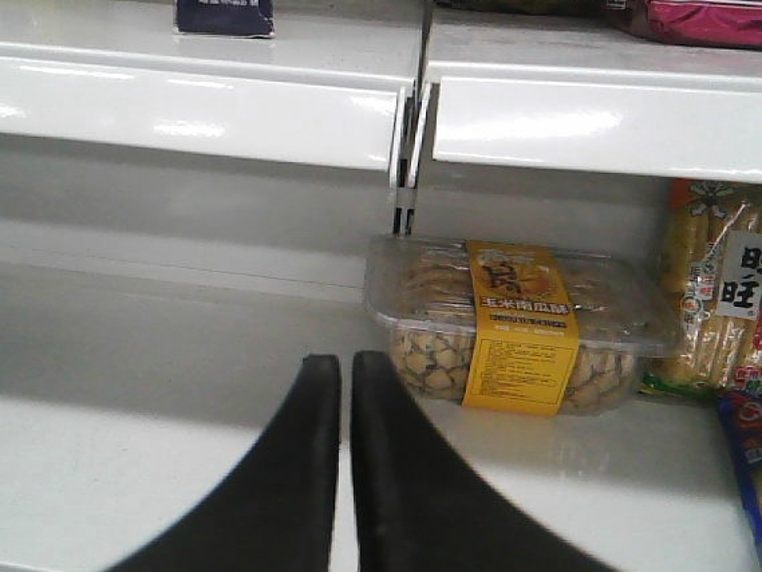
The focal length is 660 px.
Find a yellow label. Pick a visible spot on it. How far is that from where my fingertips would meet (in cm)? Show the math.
Where the fingertips would meet: pixel (343, 400), depth ~ 12.0 cm
Yellow label: pixel (517, 326), depth ~ 48.2 cm
Forward = object depth - fingertip depth = 48.2 - 12.0 = 36.2 cm
Right of the fingertips ~ 12.7 cm
Down from the fingertips ~ 3.6 cm
Straight-line distance = sqrt(forward**2 + right**2 + down**2) = sqrt(36.2**2 + 12.7**2 + 3.6**2) = 38.5 cm
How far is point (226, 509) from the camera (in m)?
0.071
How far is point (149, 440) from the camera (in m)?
0.487
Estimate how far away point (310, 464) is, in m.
0.081
